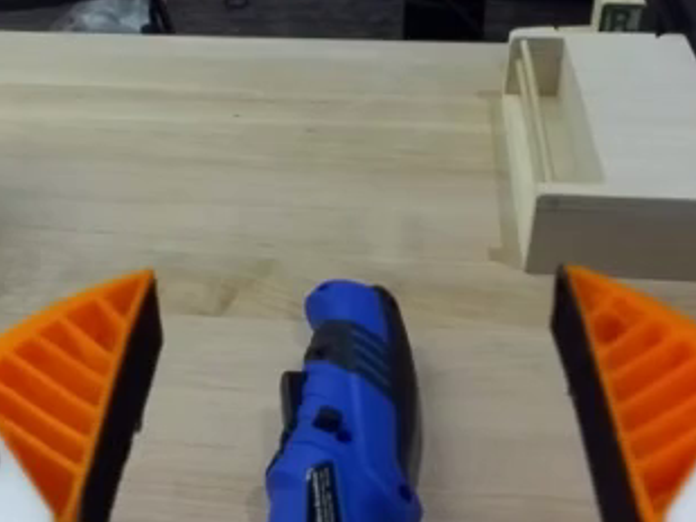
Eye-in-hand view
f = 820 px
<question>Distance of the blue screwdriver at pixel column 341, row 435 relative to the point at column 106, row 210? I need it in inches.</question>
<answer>9.3in</answer>
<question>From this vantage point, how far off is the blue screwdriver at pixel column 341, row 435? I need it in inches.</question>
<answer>12.1in</answer>
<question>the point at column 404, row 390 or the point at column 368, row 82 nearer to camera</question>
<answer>the point at column 404, row 390</answer>
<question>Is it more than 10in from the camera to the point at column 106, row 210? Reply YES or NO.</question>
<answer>YES</answer>
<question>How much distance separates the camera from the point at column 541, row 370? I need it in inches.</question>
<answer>15.0in</answer>
